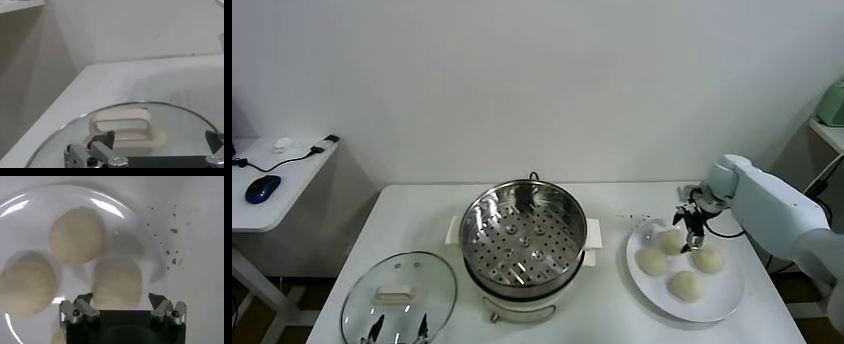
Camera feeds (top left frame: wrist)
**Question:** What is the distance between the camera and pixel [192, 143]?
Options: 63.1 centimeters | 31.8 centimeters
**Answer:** 31.8 centimeters

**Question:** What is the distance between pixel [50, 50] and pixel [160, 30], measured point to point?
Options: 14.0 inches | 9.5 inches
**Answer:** 14.0 inches

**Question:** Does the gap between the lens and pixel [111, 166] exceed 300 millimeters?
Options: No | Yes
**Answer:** No

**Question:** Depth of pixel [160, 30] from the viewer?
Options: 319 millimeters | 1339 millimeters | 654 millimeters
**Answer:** 654 millimeters

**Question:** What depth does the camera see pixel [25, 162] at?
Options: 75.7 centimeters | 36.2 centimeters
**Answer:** 36.2 centimeters

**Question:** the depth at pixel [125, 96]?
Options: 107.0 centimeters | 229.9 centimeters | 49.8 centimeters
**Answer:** 49.8 centimeters

